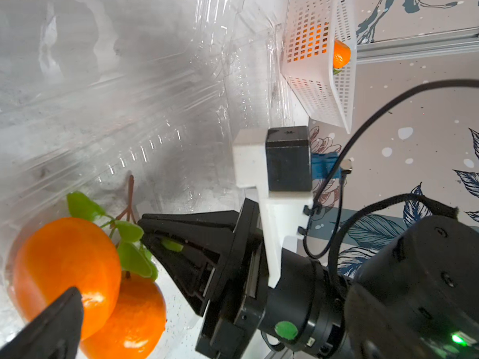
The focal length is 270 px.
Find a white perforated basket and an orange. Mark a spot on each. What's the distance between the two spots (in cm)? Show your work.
White perforated basket: at (321, 20), depth ~ 49.3 cm
Orange: at (67, 256), depth ~ 13.7 cm
Difference across the image ~ 38.4 cm
Depth difference = 49.3 - 13.7 = 35.6 cm
Total distance = sqrt(difference across the image**2 + depth difference**2) = sqrt(38.4**2 + 35.6**2) = 52.4 cm
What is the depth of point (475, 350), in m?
0.12
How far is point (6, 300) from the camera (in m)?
0.16
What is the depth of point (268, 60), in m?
0.50
